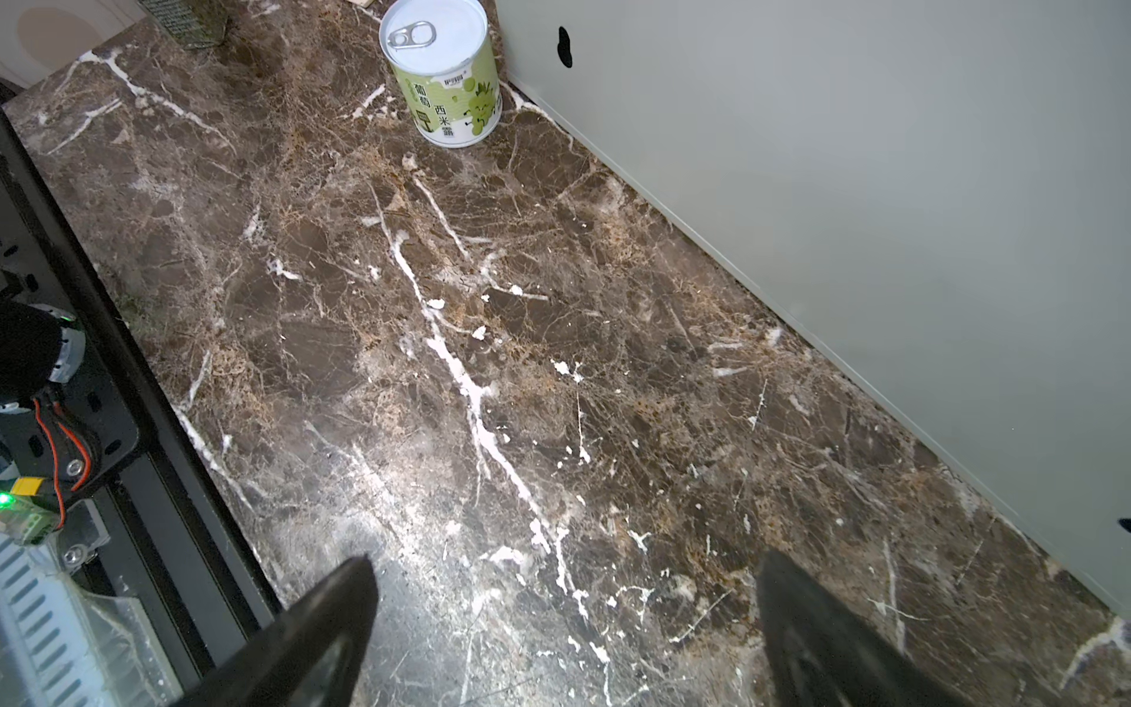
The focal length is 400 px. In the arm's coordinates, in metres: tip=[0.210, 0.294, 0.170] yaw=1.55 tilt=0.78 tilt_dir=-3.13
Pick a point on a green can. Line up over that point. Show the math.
Green can: at (433, 33)
Going straight down, the gripper lands at: (570, 519)
Error right in the image ~ -0.089 m
Error up in the image ~ 0.297 m
Image right, in the arm's axes = (cos(yaw), sin(yaw)) = (cos(1.55), sin(1.55)) = (0.021, 1.000)
Image up, in the arm's axes = (-sin(yaw), cos(yaw)) = (-1.000, 0.021)
Move = error right * image right + error up * image up = -0.089 * (0.021, 1.000) + 0.297 * (-1.000, 0.021) = (-0.299, -0.083) m
New position = tip + move = (0.210, 0.294) + (-0.299, -0.083) = (-0.089, 0.211) m
Distance to move = sqrt((-0.299)**2 + (-0.083)**2) = 0.310 m
Lined up before the move (within 0.02 m)? 0.310 >= 0.02, so no
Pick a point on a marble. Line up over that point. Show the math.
Marble: at (477, 384)
Going straight down, the gripper lands at: (570, 519)
Error right in the image ~ -0.062 m
Error up in the image ~ 0.080 m
Image right, in the arm's axes = (cos(yaw), sin(yaw)) = (cos(1.55), sin(1.55)) = (0.021, 1.000)
Image up, in the arm's axes = (-sin(yaw), cos(yaw)) = (-1.000, 0.021)
Move = error right * image right + error up * image up = -0.062 * (0.021, 1.000) + 0.080 * (-1.000, 0.021) = (-0.081, -0.060) m
New position = tip + move = (0.210, 0.294) + (-0.081, -0.060) = (0.129, 0.234) m
Distance to move = sqrt((-0.081)**2 + (-0.060)**2) = 0.101 m
Lined up before the move (within 0.02 m)? 0.101 >= 0.02, so no
